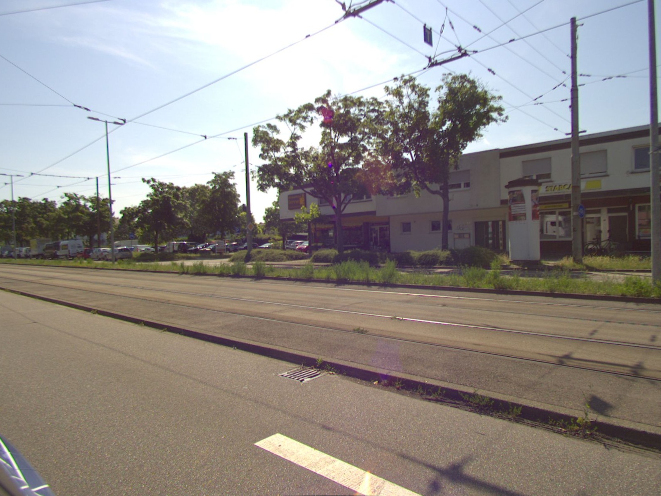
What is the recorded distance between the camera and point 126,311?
980 centimetres

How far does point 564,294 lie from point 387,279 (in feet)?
16.1

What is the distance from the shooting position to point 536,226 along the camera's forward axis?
19780 millimetres

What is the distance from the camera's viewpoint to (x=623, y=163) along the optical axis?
22761 millimetres

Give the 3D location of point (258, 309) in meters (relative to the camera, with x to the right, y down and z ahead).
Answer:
(-1.64, 1.36, 9.44)

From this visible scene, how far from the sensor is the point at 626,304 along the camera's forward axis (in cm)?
827

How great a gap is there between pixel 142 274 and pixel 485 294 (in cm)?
1895

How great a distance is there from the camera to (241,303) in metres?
10.5

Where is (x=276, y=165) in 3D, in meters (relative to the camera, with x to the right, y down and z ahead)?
(-3.73, -5.57, 28.53)

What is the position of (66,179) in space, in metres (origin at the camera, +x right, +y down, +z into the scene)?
(-15.29, -3.89, 24.01)

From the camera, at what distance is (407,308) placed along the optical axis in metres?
8.88

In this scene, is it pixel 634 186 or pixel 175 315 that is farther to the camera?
pixel 634 186

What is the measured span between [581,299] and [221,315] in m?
7.86

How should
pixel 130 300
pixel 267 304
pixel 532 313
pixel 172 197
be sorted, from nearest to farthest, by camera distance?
pixel 532 313, pixel 267 304, pixel 130 300, pixel 172 197

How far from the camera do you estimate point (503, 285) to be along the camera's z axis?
1045 cm

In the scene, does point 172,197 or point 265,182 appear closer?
point 265,182

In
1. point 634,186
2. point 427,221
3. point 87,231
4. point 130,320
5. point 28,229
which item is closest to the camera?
point 130,320

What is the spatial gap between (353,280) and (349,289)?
944mm

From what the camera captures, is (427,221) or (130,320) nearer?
(130,320)

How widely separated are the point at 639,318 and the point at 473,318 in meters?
2.73

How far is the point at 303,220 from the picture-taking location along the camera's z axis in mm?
35019

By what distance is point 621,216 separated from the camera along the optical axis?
2524 centimetres

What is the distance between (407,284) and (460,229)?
2045 centimetres
